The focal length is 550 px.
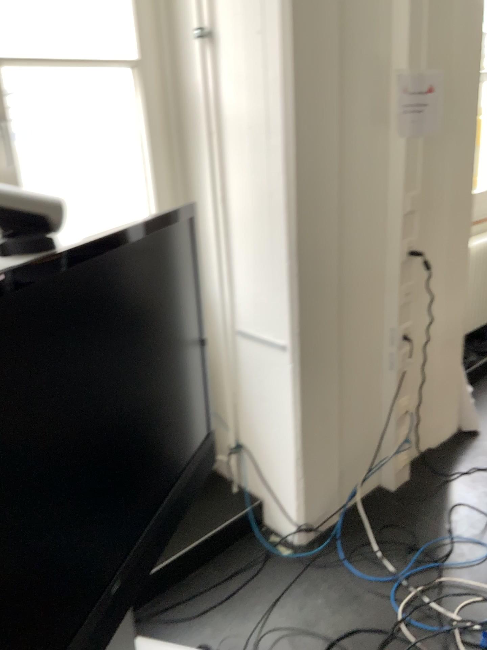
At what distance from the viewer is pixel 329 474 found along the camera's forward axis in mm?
2230

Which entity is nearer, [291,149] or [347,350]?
[291,149]

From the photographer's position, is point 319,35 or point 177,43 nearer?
point 319,35

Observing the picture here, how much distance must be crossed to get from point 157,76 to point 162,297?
1.02 m

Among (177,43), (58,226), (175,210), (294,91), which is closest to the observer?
(58,226)

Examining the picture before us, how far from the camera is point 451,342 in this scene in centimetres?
265

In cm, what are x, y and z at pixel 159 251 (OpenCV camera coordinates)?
(-21, -17, 137)

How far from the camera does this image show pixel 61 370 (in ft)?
3.22

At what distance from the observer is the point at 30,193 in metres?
0.95

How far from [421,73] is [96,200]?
1319 millimetres

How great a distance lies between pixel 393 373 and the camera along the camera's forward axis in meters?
2.30

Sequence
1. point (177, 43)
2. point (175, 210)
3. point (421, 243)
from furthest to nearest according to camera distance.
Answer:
point (421, 243), point (177, 43), point (175, 210)

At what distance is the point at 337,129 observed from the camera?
6.03 ft

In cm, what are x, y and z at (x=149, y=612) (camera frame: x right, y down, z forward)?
(-32, 103, 191)

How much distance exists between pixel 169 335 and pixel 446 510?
1.58m

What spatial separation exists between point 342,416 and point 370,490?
1.48 ft

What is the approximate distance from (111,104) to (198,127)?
16.6 inches

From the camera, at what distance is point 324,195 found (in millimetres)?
1839

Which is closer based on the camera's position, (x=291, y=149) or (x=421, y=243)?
(x=291, y=149)

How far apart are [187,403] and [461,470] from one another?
1.61 m

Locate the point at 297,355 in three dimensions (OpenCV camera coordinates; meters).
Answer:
(0.19, 0.13, 1.92)

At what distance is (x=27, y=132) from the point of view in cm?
167

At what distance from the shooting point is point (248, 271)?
1.97 meters
